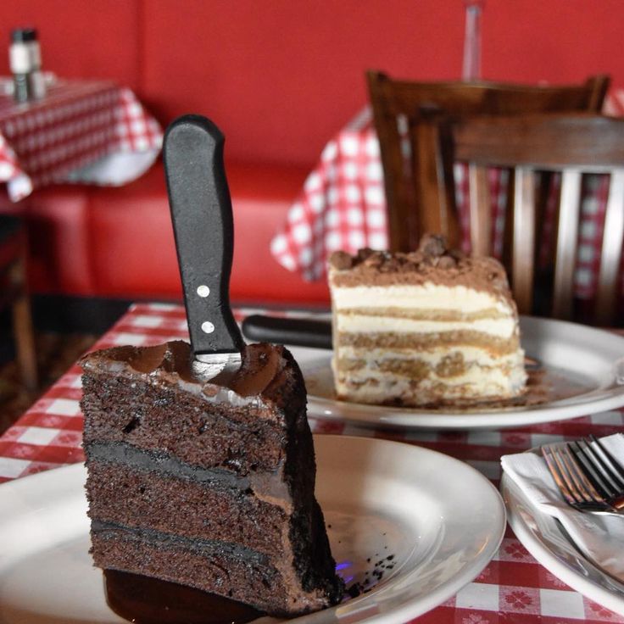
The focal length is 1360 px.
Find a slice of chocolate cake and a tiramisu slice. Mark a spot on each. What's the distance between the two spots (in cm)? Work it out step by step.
Slice of chocolate cake: at (206, 476), depth: about 75.1 cm
Tiramisu slice: at (424, 328), depth: about 96.7 cm
Difference in the image plane: about 15.9 cm
Depth difference = 96.7 - 75.1 = 21.6 cm
Straight-line distance = sqrt(difference in the image plane^2 + depth difference^2) = sqrt(15.9^2 + 21.6^2) = 26.8 cm
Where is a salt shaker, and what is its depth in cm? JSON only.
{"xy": [20, 63], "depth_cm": 180.7}
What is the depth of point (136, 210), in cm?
189.5
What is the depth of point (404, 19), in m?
2.165
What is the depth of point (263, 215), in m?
1.874
